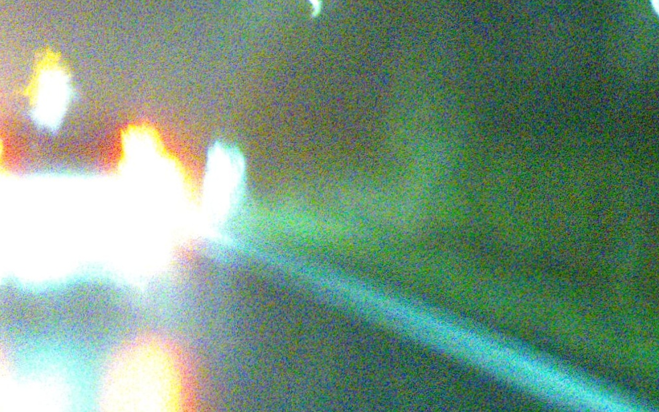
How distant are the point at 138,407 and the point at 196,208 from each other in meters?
1.42

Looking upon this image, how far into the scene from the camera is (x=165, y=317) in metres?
15.7

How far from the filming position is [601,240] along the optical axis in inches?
990

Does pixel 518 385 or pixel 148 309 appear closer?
pixel 518 385

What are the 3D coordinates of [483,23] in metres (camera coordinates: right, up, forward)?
(2.05, 2.40, 30.49)

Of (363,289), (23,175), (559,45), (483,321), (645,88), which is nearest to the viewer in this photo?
(23,175)

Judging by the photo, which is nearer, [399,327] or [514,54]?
[399,327]

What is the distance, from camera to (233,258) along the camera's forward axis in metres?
15.7

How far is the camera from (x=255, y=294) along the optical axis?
51.1ft

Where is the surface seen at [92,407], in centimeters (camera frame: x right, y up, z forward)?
(-162, -137, 1563)

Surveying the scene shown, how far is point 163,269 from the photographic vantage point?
51.4ft

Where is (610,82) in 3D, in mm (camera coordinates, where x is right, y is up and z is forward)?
(3299, 1446, 27133)

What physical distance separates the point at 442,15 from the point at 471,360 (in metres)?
17.2

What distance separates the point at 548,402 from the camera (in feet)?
42.5

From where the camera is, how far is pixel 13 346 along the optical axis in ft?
51.1

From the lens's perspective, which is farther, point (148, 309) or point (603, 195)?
point (603, 195)

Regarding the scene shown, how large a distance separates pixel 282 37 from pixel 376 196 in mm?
12330

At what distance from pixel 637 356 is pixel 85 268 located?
3.76 meters

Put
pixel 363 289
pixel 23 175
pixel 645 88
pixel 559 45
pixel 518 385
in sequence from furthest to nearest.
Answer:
pixel 559 45 → pixel 645 88 → pixel 363 289 → pixel 23 175 → pixel 518 385

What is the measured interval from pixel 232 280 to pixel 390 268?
6.59m

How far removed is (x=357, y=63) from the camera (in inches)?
1594

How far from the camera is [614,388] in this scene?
40.9 feet

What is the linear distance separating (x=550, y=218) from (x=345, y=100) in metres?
10.6
